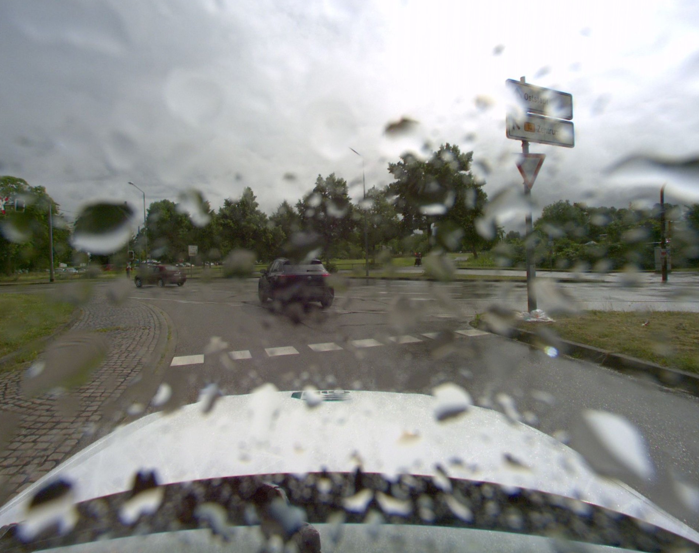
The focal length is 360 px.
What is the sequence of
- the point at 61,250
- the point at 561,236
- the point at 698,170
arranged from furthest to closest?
the point at 561,236 → the point at 61,250 → the point at 698,170

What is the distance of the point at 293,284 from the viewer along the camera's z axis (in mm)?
9854

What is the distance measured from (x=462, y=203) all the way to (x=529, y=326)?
18238 mm

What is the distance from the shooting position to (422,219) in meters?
28.3

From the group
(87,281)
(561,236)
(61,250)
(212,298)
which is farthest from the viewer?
(561,236)

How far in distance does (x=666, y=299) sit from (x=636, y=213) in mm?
83455

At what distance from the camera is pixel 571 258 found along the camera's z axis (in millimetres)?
30696

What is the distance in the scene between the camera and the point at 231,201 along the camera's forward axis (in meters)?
36.4

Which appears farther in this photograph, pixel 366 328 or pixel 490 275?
pixel 490 275

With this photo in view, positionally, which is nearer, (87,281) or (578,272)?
(578,272)

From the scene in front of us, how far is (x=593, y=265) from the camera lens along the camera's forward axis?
28.9 meters

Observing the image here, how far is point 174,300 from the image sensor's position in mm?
13637

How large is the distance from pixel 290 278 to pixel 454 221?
17778 mm

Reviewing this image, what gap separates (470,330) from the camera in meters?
7.43

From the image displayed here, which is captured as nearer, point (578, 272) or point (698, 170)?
point (698, 170)

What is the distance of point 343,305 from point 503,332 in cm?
434

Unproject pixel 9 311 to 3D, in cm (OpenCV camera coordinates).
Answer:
(-1013, 103, 981)

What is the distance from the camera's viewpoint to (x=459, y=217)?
24.5 metres

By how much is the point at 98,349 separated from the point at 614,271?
28.4 metres

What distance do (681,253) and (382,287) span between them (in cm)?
2235

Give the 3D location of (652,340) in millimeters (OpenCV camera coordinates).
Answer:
(4286, 881, 5640)

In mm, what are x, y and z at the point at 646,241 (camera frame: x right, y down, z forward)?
(21577, -2647, 28489)

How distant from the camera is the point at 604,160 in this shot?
7.15 meters
